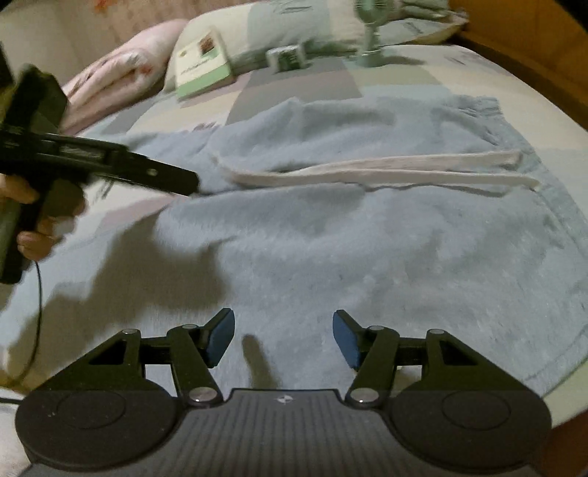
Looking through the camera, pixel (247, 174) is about 9.9 inches away.
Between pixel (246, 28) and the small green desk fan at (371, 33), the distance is 14.6 inches.
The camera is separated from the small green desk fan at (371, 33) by 17.7 inches.
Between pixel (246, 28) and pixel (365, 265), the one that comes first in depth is pixel (365, 265).
